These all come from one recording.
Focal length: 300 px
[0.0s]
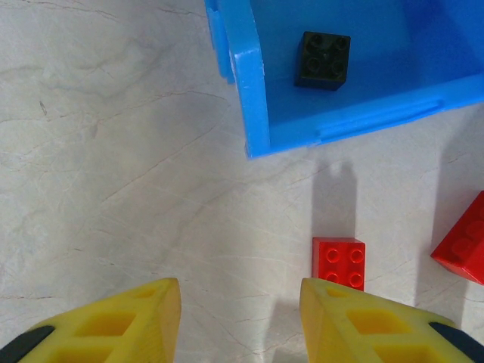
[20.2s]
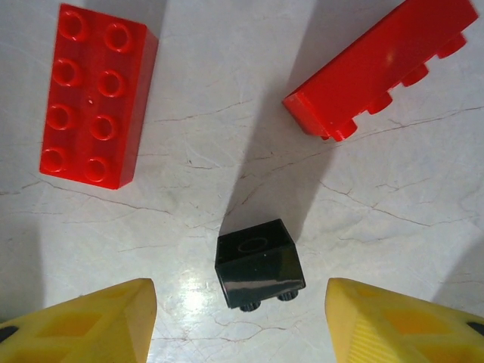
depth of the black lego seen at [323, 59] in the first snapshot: 19.9 cm
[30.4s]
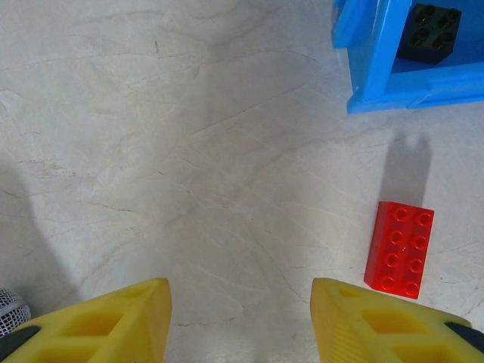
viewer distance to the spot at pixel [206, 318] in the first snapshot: 21.9 cm
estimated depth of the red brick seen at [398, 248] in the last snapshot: 20.5 cm
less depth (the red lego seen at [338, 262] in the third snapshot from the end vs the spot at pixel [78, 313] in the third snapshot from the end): the spot at pixel [78, 313] in the third snapshot from the end
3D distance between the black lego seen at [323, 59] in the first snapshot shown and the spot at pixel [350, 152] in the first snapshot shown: 6.9 cm
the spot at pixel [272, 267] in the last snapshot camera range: 23.2 cm
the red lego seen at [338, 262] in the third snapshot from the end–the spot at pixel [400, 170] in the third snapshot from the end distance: 8.5 cm
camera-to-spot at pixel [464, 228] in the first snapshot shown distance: 21.0 cm
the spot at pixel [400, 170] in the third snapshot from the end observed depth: 22.0 cm
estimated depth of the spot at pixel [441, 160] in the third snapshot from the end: 22.0 cm
